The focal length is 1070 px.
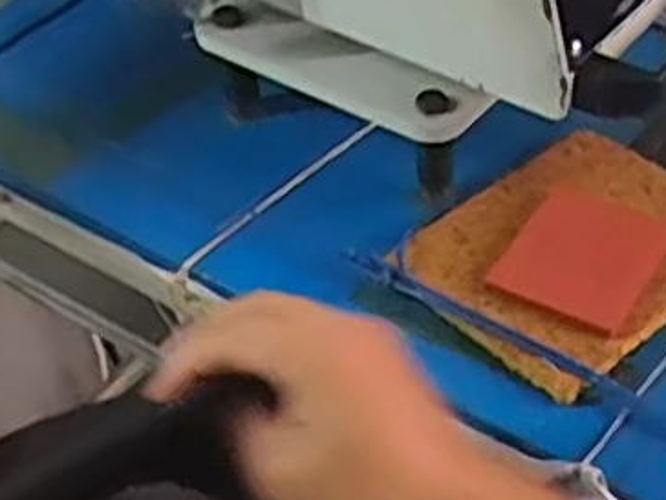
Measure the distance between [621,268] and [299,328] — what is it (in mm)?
242

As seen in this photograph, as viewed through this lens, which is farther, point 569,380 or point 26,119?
point 26,119

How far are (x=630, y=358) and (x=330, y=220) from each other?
19.7 cm

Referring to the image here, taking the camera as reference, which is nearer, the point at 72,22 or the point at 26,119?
the point at 26,119

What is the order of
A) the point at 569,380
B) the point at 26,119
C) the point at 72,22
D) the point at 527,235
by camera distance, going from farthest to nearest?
the point at 72,22
the point at 26,119
the point at 527,235
the point at 569,380

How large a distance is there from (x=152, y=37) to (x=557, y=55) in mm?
385

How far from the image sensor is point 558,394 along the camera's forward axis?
542 mm

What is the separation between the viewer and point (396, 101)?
24.97 inches

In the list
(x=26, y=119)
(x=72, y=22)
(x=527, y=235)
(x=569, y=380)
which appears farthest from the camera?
(x=72, y=22)

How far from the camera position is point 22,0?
2.889 feet

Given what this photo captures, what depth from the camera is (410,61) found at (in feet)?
2.010

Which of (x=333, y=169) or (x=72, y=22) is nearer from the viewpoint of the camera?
(x=333, y=169)

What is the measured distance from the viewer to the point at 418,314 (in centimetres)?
59.8

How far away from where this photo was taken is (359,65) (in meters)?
0.647

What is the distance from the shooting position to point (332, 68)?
2.149ft

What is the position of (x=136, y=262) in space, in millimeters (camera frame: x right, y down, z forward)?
(-115, 9, 675)

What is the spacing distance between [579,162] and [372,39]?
6.05 inches

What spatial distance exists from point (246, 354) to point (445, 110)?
0.257m

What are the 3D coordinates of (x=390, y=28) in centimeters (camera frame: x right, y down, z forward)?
(3.4, -12.1, 60.5)

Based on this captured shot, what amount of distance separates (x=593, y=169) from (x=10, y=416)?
1.004 meters

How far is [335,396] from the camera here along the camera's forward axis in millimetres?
401

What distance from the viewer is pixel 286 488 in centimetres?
39.7

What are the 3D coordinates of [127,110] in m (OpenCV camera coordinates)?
(-0.133, -0.091, 0.763)
